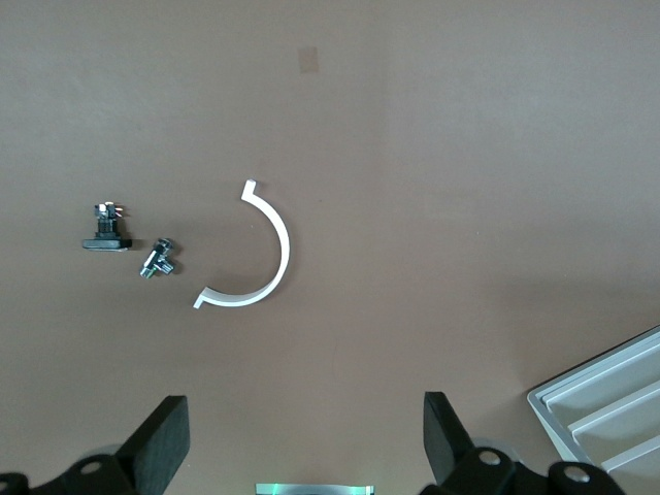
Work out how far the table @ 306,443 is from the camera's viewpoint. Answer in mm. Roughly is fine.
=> Roughly 630mm
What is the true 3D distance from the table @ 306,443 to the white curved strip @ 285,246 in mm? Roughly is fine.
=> Roughly 324mm
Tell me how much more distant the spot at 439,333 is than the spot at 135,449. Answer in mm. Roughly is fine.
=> Roughly 465mm
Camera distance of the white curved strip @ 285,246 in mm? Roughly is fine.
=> Roughly 543mm
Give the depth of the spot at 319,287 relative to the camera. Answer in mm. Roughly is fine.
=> Roughly 566mm
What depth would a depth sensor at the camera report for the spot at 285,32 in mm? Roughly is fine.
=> Roughly 485mm
